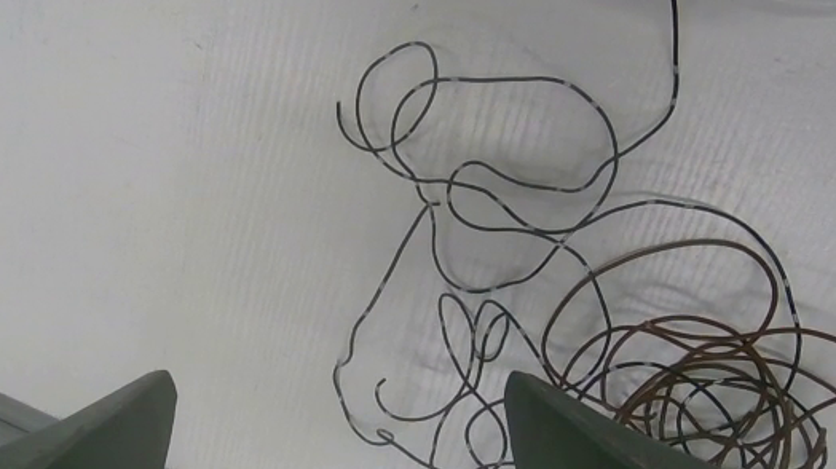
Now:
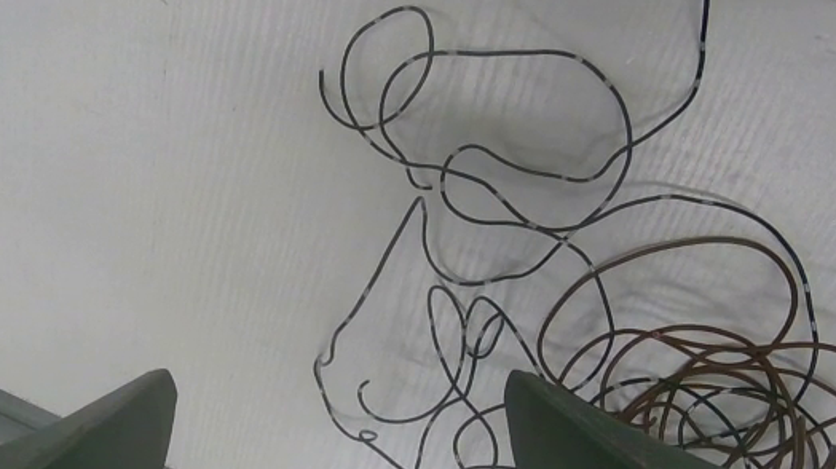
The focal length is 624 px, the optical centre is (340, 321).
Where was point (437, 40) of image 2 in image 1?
[441, 70]
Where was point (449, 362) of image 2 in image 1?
[460, 363]
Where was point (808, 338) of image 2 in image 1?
[790, 325]
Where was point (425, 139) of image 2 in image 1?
[432, 158]
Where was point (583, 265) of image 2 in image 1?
[581, 269]
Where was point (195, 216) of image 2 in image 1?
[223, 236]
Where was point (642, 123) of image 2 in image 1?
[626, 138]
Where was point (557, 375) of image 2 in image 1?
[561, 373]
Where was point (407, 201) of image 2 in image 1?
[417, 214]
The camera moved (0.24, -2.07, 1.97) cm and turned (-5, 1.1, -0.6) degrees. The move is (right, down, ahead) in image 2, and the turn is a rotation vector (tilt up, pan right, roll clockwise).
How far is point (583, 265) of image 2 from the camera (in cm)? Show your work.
Match in image 1: (581, 269)
Lens distortion: small
With the camera's turn undone = (581, 269) rotated by (5, -1.1, 0.6) degrees = (571, 217)
Parallax in y = 217 − 265 = -48 px
Pixels from centre = 217 − 321 = -104 px
Depth = (focal length × move down − pixels from centre × move ahead) / parallax = (624 × (-2.07) − (-104) × 1.97) / (-48) = (-1291.68 − (-204.88)) / (-48) = -1086.8 / (-48) = 22.6 cm
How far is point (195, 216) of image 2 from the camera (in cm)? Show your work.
Match in image 1: (223, 236)
Lens distortion: small
With the camera's turn undone = (223, 236) rotated by (5, -1.1, 0.6) degrees = (210, 178)
Parallax in y = 178 − 216 = -38 px
Pixels from centre = 178 − 321 = -143 px
Depth = (focal length × move down − pixels from centre × move ahead) / parallax = (624 × (-2.07) − (-143) × 1.97) / (-38) = (-1291.68 − (-281.71)) / (-38) = -1009.97 / (-38) = 26.6 cm
